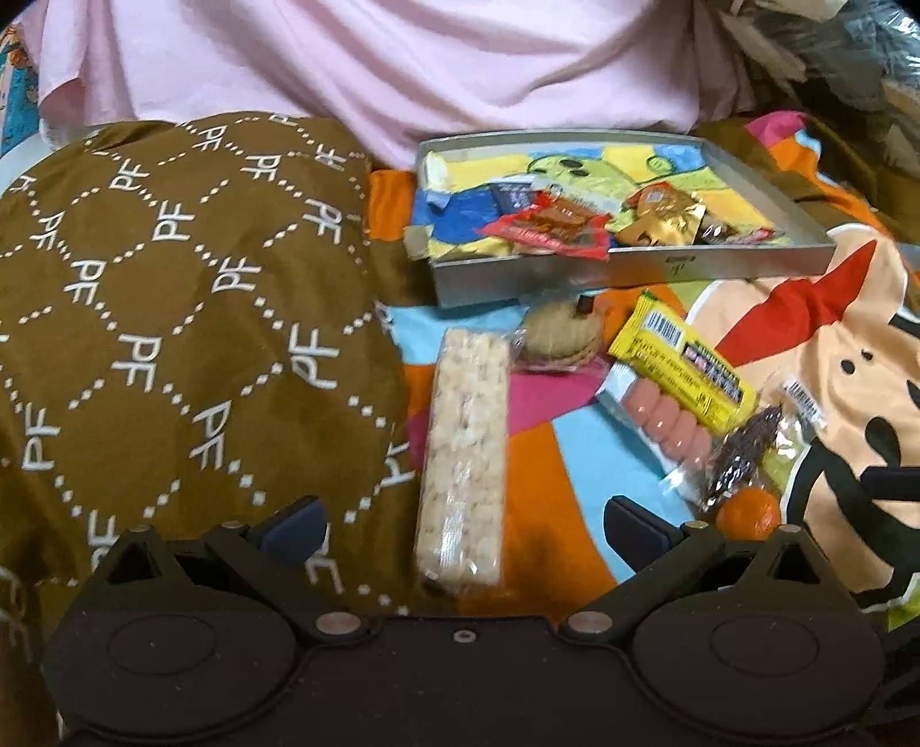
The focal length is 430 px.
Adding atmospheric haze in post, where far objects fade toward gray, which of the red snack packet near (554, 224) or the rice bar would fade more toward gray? the red snack packet
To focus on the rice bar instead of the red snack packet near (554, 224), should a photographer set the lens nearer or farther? nearer
